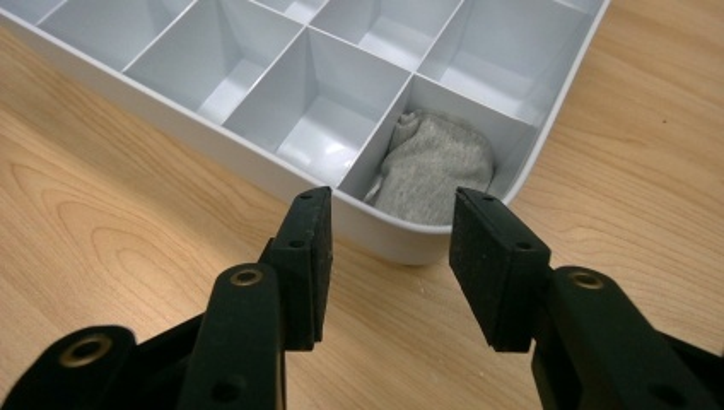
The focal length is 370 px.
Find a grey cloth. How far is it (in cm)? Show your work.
Position in the image: (437, 159)
Endpoints: (388, 151), (483, 191)
Size in pixels = √((483 - 388)² + (191 - 151)²) = 103 px
Real size ≈ 5.2 cm
Depth = focal length · real size / size in pixels = 370 · 5.2 / 103 = 18.7 cm
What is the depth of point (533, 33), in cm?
21.2
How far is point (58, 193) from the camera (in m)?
0.220
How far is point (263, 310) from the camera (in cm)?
6.0
